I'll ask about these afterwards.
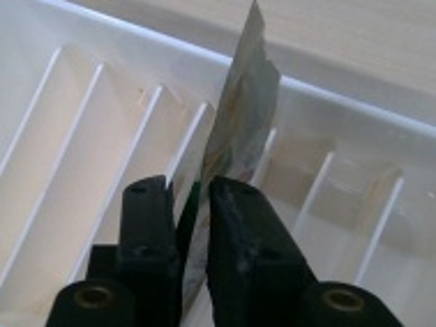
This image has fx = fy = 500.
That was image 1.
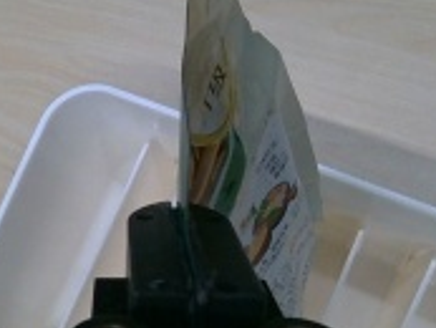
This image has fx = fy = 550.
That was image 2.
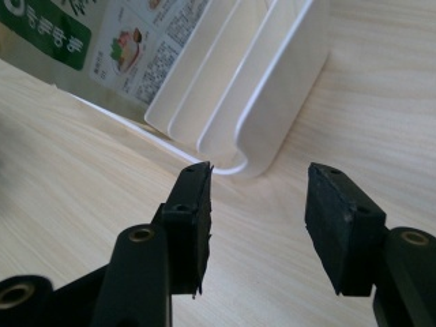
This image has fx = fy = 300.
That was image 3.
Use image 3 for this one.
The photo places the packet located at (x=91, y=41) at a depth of 160 millimetres.
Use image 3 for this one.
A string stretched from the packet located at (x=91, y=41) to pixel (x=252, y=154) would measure 108 millimetres.
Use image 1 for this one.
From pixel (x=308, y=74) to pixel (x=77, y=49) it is 123 millimetres.
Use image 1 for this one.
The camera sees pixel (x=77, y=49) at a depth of 230 millimetres.
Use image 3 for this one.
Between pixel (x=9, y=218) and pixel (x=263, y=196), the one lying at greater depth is pixel (x=9, y=218).
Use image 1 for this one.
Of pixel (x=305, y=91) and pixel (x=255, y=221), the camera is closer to pixel (x=255, y=221).
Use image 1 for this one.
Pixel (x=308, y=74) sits 279 millimetres from the camera.
